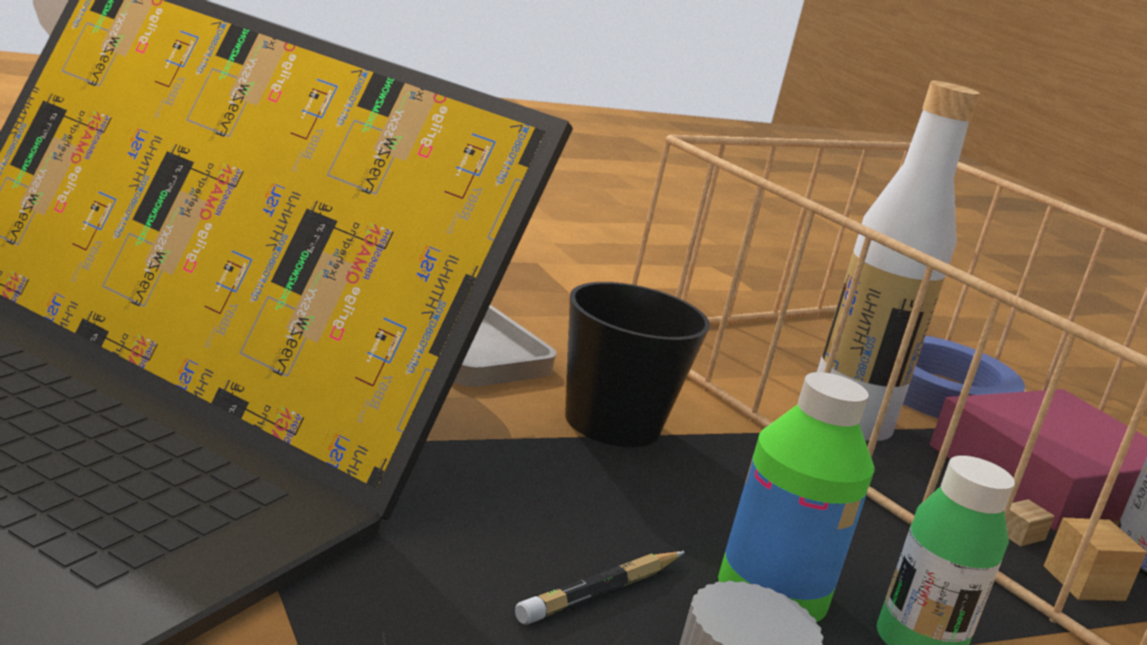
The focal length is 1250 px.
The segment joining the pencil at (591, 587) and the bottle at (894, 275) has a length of 32cm.
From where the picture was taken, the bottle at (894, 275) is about 78cm away.
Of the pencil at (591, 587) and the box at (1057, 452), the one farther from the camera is the box.
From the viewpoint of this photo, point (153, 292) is 67cm away.
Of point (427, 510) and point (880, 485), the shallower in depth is point (427, 510).
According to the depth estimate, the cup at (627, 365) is 71cm from the camera.
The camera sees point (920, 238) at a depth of 77cm.
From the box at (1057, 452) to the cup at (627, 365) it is 28cm.
